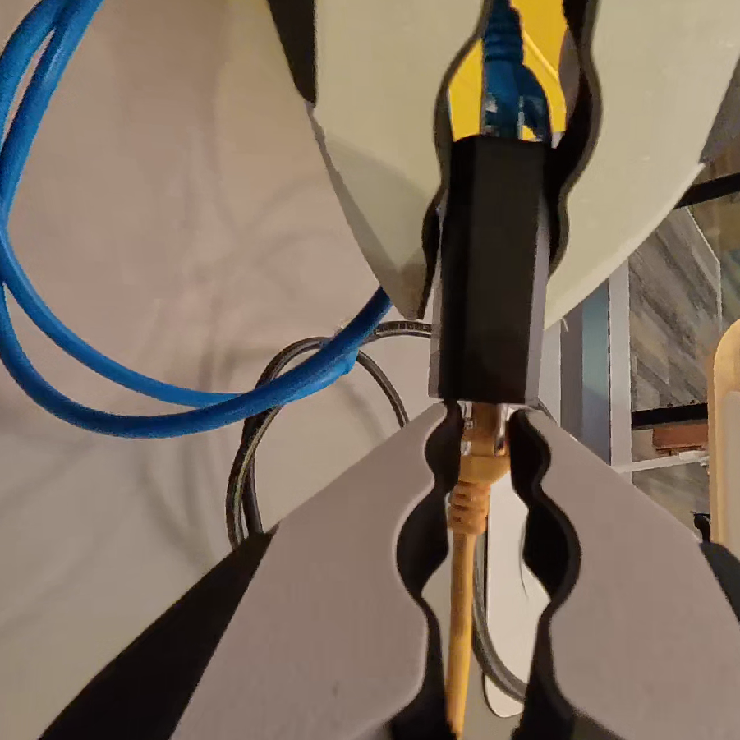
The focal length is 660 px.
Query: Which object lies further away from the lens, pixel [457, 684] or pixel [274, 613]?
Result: Pixel [457, 684].
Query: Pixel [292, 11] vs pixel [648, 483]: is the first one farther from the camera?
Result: Nope.
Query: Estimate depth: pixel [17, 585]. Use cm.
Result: Approx. 23.8 centimetres.
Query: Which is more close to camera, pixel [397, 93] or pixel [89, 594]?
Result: Pixel [397, 93].
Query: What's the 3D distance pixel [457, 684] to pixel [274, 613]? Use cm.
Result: Approx. 7.6 centimetres.
